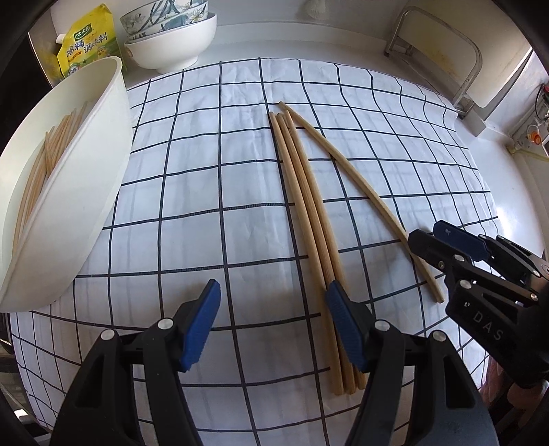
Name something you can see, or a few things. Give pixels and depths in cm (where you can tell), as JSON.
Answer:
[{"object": "big white tub", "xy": [92, 191]}, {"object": "checked cloth", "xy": [213, 191], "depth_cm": 14.8}]

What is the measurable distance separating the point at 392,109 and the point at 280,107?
15.4 centimetres

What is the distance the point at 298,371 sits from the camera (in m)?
0.111

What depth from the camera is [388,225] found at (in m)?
0.151

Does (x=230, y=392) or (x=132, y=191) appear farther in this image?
(x=132, y=191)

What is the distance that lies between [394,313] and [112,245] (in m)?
0.219

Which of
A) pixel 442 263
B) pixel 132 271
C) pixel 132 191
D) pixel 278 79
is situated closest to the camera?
pixel 442 263

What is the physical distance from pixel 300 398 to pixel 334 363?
0.033 m

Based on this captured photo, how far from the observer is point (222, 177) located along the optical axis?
0.153m

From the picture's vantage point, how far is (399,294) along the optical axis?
0.132m

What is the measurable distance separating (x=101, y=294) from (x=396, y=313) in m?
0.223

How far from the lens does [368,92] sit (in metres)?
0.208

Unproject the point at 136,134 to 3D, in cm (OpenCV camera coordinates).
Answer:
(-14.4, -10.0, 16.8)

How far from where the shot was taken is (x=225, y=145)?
16.5 centimetres

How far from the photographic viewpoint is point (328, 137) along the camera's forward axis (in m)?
0.177

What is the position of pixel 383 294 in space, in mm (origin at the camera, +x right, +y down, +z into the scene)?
(78, 46, 132)

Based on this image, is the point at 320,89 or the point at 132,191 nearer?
the point at 132,191

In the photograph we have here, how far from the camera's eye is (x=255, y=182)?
6.00 inches
